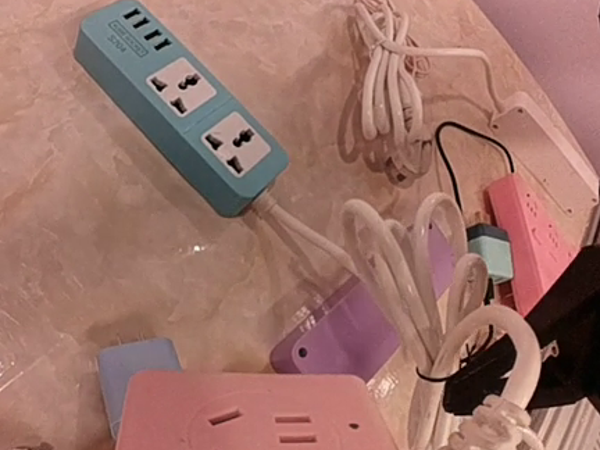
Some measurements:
Operator: Guess how far the point at (x=331, y=234) is from the lens. I need it in inches.
Robot: 13.6 inches.
Operator: What's the camera's distance to the point at (x=95, y=124)? I need it in inches.
Robot: 11.2 inches.
Operator: distance from camera to the point at (x=434, y=389)? I need it in inches.
Robot: 7.0 inches.
Operator: Work out how far the point at (x=389, y=129) is from the camera's viewpoint. I need it in inches.
Robot: 13.5 inches.
